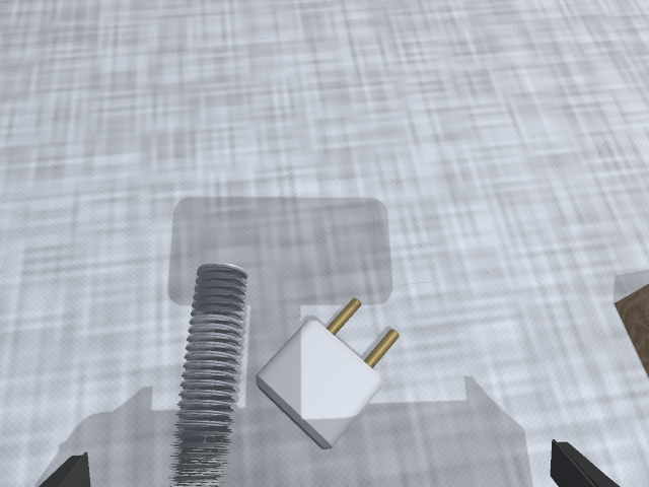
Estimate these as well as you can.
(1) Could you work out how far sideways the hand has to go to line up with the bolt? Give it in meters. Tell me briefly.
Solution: 0.037 metres to the left or so.
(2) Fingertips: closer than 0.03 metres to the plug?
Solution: no
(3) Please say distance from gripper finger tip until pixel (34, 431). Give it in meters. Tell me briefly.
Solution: Looks like 0.125 metres.
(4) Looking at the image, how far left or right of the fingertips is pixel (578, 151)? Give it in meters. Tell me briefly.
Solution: Something like 0.129 metres to the right.
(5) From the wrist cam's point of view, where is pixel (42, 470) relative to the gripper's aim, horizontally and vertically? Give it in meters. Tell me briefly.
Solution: Approximately 0.099 metres to the left and 0.038 metres down.
